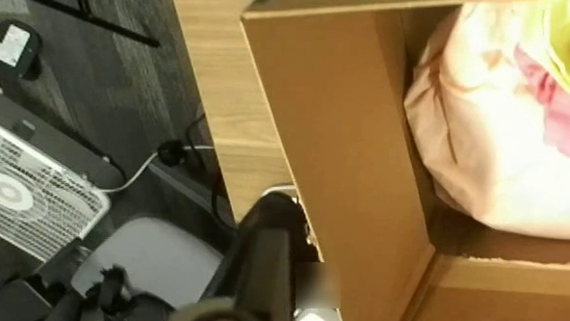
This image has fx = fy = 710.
**Question:** what is distance between the peach t-shirt seen at x=545, y=200 and pixel x=181, y=203
**Answer:** The real-world distance between the peach t-shirt seen at x=545, y=200 and pixel x=181, y=203 is approximately 146.3 cm.

**Question:** Need depth of the peach t-shirt seen at x=545, y=200 from the camera.
**Answer:** The distance between the lens and the peach t-shirt seen at x=545, y=200 is 66.3 cm.

**Question:** Between pixel x=527, y=75 and pixel x=358, y=46, how far is it?
**Answer:** Between pixel x=358, y=46 and pixel x=527, y=75, the distance is 15.2 cm.

**Question:** I'd like to know the distance between pixel x=189, y=152 and pixel x=39, y=90.
**Answer:** From pixel x=189, y=152 to pixel x=39, y=90 it is 47.5 cm.

**Question:** What's the range from the camera to pixel x=548, y=97?
**Answer:** The distance from the camera to pixel x=548, y=97 is 57.3 cm.

**Question:** Where along the depth axis is pixel x=358, y=46, counting from the camera?
**Answer:** The camera sees pixel x=358, y=46 at a depth of 56.1 cm.

